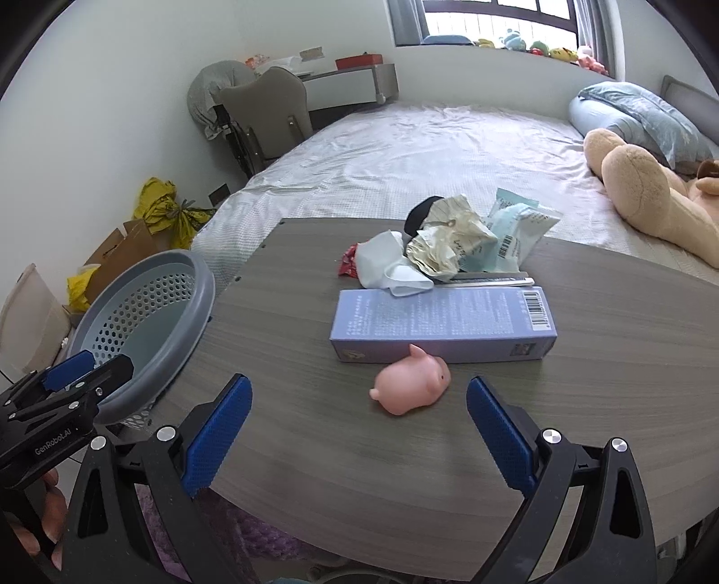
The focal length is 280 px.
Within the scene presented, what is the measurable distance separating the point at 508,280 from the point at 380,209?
362 mm

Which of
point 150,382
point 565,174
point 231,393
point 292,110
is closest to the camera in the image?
point 231,393

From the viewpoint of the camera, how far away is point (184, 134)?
1.123 m

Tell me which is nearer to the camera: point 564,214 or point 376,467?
point 376,467

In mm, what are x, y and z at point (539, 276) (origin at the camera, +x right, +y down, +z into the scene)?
(166, -23, 217)

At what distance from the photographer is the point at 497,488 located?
0.119 m

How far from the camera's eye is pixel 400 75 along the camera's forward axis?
124.4 cm

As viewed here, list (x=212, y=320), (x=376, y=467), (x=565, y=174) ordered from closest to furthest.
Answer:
(x=376, y=467) → (x=212, y=320) → (x=565, y=174)

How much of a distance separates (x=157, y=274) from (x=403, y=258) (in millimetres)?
378

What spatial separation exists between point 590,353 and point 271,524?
25.8 cm

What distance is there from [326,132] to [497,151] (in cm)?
69.6

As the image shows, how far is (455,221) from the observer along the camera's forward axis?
0.212 m

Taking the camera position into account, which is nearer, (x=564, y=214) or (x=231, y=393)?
(x=231, y=393)

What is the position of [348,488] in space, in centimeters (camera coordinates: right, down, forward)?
(-0.7, 11.3, 13.8)

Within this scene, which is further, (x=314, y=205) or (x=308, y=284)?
(x=314, y=205)

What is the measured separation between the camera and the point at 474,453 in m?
0.138

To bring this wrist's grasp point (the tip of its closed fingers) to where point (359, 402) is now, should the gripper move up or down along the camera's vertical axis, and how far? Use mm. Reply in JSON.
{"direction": "down", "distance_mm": 32}

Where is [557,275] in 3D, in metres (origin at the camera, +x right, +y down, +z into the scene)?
(0.188, -0.024, 0.213)

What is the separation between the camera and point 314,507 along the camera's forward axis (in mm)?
131

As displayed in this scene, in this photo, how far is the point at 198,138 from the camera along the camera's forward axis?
3.991 feet

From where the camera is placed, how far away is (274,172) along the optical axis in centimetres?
74.8

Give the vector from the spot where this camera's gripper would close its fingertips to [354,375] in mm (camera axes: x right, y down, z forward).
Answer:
(-5, 16, 61)

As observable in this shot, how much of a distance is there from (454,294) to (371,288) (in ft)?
0.213

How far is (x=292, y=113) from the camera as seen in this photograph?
1.026 metres

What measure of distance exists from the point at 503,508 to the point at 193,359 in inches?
10.80

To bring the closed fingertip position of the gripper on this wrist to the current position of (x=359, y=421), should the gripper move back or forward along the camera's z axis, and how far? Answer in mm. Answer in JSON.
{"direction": "forward", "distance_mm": 38}

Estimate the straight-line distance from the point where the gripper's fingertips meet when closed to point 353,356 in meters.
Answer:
0.061
